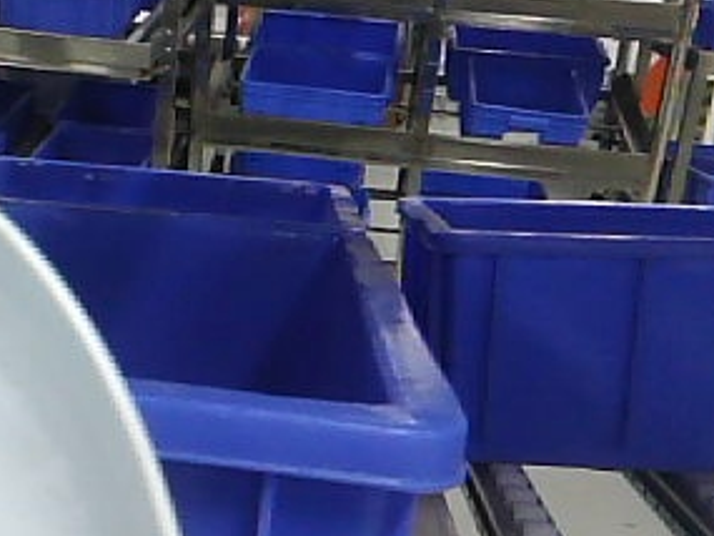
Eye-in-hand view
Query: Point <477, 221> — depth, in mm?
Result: 995 mm.
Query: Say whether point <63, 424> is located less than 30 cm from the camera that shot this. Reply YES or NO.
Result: YES.
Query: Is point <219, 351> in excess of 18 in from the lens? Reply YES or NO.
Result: YES.
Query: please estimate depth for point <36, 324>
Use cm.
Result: 14.9 cm.
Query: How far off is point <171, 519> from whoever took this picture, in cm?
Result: 13.8 cm.
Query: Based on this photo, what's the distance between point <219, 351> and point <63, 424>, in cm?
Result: 69.7 cm.
